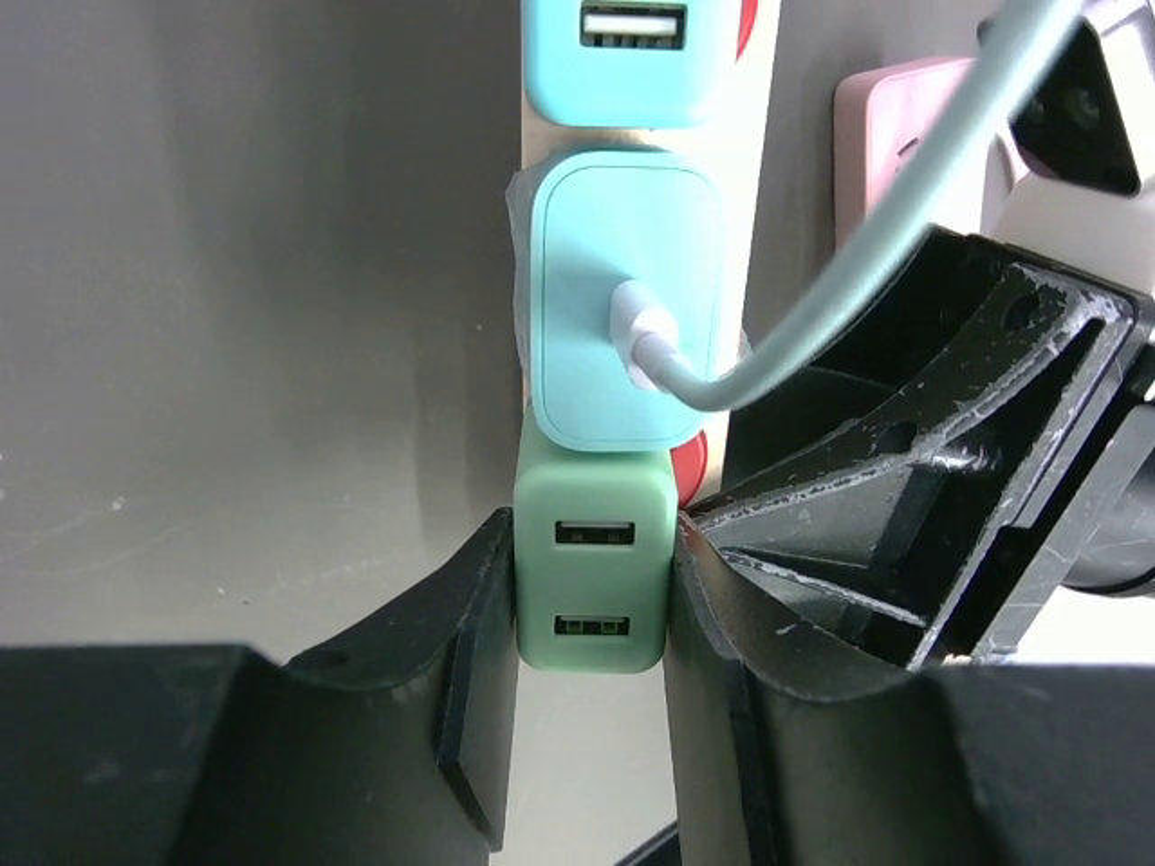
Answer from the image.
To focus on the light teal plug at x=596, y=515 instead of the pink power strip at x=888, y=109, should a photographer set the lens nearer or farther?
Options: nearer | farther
nearer
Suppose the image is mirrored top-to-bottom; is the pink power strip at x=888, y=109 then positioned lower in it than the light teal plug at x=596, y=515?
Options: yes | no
yes
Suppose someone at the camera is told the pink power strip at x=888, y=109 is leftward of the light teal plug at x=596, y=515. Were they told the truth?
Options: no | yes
no
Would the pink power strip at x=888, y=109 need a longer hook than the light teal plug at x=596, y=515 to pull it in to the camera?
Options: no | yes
yes
